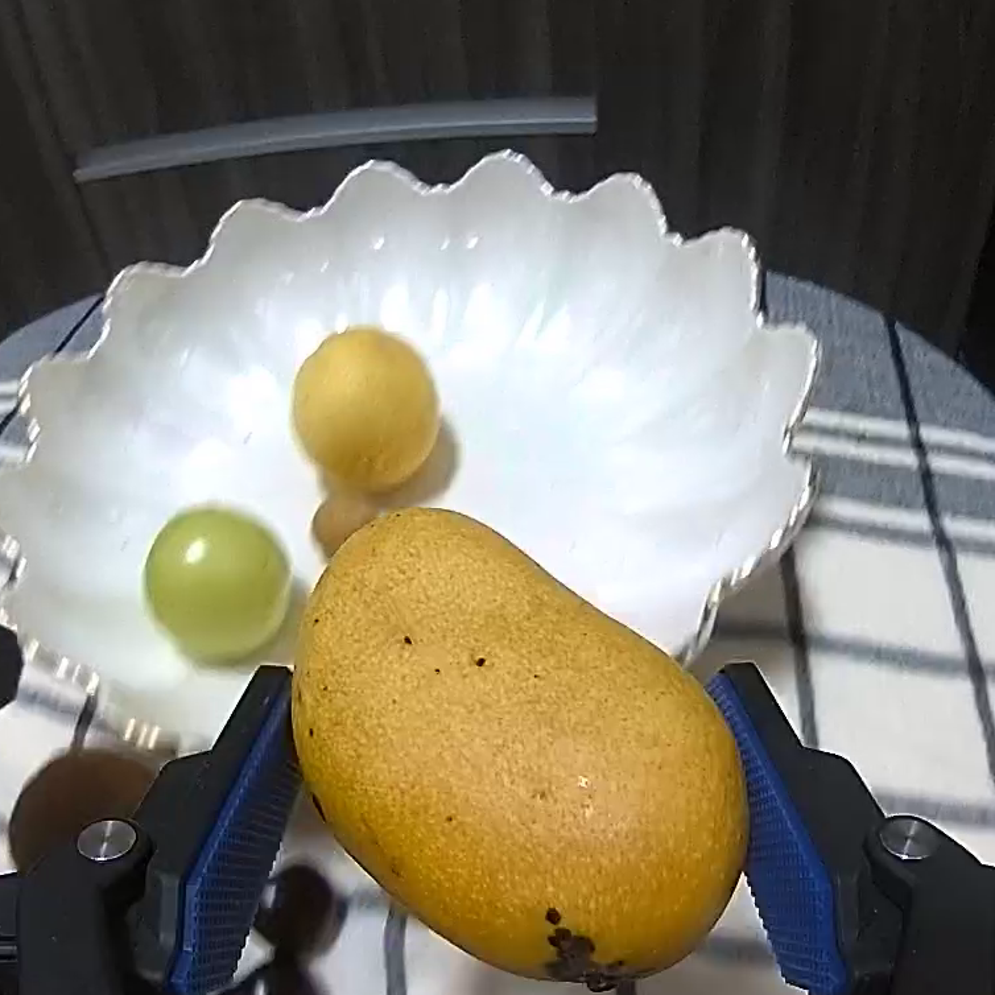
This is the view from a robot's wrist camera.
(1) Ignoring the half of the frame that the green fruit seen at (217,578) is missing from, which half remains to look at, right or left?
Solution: left
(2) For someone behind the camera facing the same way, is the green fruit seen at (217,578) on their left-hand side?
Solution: yes
